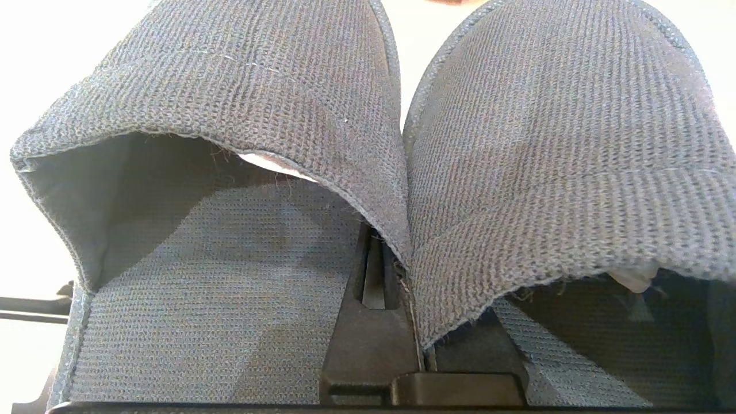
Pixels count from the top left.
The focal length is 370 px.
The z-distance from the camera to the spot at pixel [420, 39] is 23 inches.
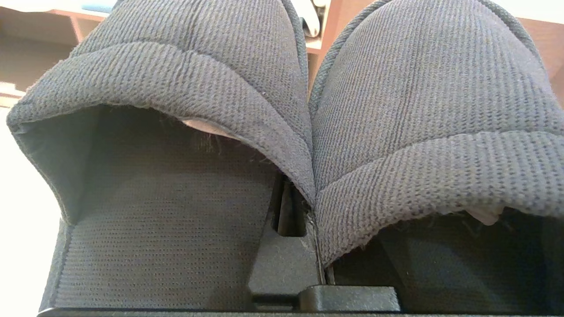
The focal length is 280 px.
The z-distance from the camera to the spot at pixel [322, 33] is 35 inches.
